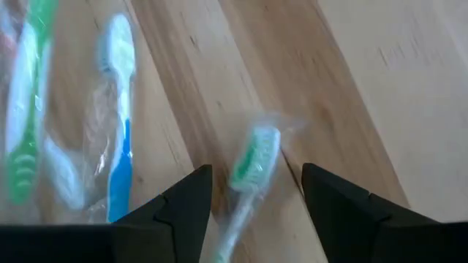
If you numbered the green-accented wrapped toothbrush at (248, 179) and the blue-accented toothbrush at (120, 146) from right to left, which would get number 1: the blue-accented toothbrush at (120, 146) or the green-accented wrapped toothbrush at (248, 179)? The green-accented wrapped toothbrush
If someone named the wrong side of the green-accented wrapped toothbrush at (248, 179) for the blue-accented toothbrush at (120, 146) from the camera's view, which side would a correction say: left or right? Left
